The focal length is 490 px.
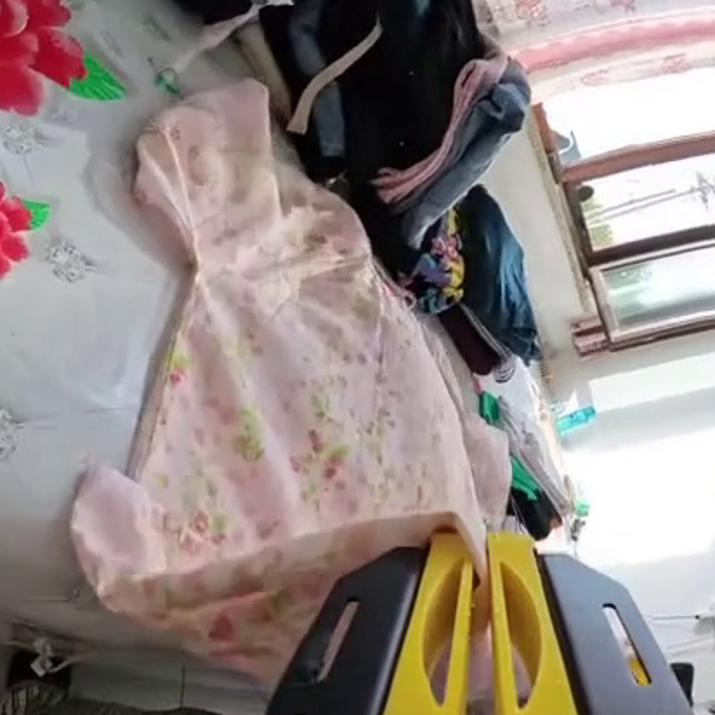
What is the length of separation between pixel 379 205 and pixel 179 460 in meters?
0.602

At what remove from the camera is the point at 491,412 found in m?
1.150

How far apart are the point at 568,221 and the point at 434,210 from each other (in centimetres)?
168.4

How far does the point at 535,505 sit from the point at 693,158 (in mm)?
2052

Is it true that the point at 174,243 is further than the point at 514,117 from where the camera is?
No

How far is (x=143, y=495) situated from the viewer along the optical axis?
11.27 inches

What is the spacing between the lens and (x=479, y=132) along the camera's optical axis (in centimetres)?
66.2

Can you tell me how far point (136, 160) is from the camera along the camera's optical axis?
0.414 metres

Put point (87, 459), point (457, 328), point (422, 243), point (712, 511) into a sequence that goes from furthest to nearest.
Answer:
point (712, 511) → point (457, 328) → point (422, 243) → point (87, 459)

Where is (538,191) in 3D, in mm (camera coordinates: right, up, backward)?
(727, 756, -2038)

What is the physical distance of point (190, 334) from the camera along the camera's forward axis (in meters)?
0.384

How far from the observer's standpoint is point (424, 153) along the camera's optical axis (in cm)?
71.6

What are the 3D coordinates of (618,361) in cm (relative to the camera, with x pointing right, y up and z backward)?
(138.9, 4.6, -243.3)

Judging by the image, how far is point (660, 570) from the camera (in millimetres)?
1724

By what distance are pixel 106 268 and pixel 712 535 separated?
2325mm

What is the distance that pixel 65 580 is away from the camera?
24.5 cm

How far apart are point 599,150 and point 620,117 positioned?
0.194 meters

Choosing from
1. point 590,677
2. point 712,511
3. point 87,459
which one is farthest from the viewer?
point 712,511

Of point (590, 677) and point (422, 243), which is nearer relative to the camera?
point (590, 677)

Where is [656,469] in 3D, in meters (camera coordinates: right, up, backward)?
(1.425, -0.465, -2.002)

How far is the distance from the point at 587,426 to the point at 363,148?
2110 mm

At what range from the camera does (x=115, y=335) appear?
1.100ft

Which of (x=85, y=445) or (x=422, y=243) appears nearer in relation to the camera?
(x=85, y=445)
